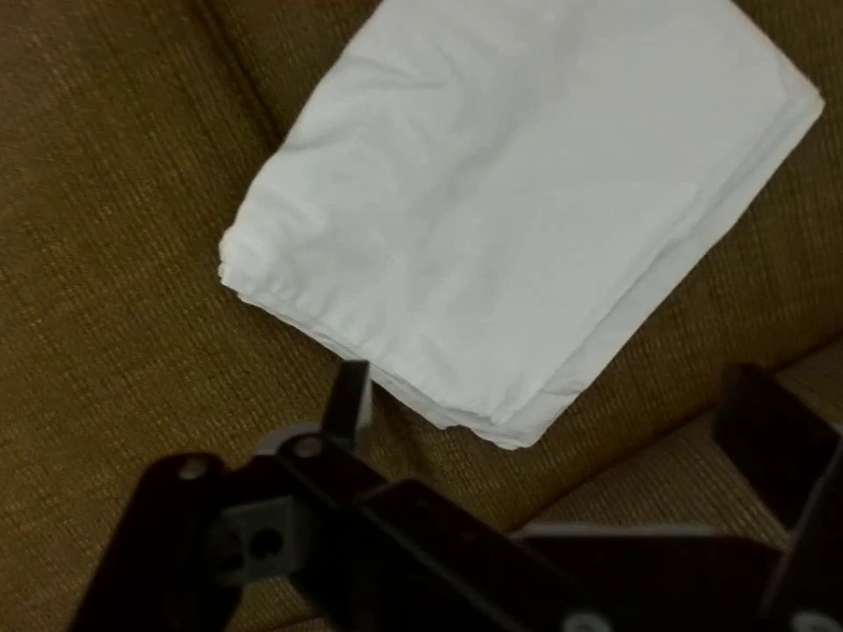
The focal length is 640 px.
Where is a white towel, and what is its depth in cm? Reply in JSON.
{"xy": [537, 146], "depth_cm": 30.5}
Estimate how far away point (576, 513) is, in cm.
35.5
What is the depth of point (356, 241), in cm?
30.3
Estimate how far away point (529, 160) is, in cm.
30.6
